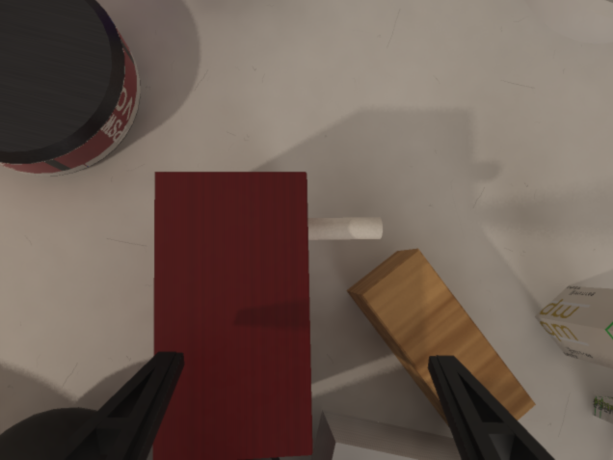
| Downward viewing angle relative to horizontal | 83° |
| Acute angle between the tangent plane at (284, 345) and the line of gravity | 90° |
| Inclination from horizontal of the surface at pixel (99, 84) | 0° |
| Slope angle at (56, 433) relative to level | 63° |
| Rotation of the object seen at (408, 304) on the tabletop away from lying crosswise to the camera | 53° |
